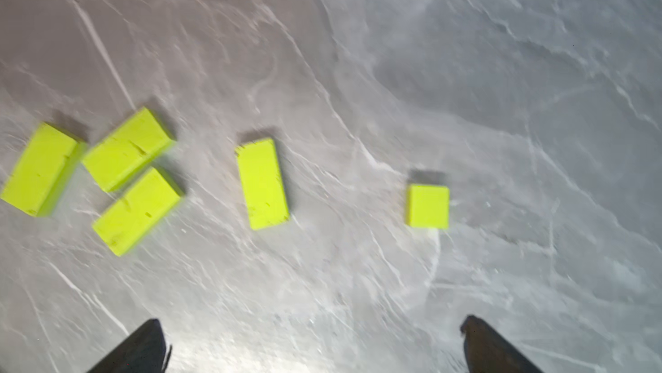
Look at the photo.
The left/right displacement of the small cube at <427, 206> relative to the tool tip is 0.085 m to the right.
The approach depth from the fingertips to the small cube at <427, 206> is about 0.133 m.
